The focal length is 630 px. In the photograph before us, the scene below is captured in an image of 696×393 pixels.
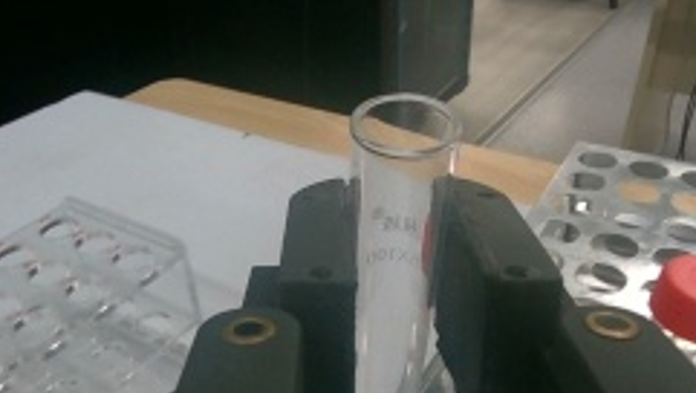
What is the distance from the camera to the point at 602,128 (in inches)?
81.83

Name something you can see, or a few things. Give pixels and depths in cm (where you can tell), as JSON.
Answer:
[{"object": "bare glass tube", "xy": [394, 252]}, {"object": "metal rack", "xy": [674, 200], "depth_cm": 28.1}]

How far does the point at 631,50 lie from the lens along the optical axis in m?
2.718

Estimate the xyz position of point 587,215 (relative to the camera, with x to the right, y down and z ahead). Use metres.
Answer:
(0.105, 0.008, 0.275)

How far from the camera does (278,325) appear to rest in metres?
0.070

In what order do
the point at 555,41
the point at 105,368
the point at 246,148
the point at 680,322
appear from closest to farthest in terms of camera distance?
1. the point at 680,322
2. the point at 105,368
3. the point at 246,148
4. the point at 555,41

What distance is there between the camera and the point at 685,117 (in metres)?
1.424

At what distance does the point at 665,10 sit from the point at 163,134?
125.2 cm

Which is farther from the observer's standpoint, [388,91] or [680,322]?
[388,91]

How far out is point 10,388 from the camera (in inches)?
8.36

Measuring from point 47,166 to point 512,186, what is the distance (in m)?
0.355

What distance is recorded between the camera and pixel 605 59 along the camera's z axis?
8.651ft

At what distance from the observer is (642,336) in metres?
0.071

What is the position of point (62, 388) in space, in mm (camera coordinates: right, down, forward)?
(-114, 77, 245)

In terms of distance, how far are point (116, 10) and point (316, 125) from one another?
0.743 metres

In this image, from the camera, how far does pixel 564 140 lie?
2.017 metres

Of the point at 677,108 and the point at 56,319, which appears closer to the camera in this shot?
the point at 56,319

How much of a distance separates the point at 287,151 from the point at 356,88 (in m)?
1.139
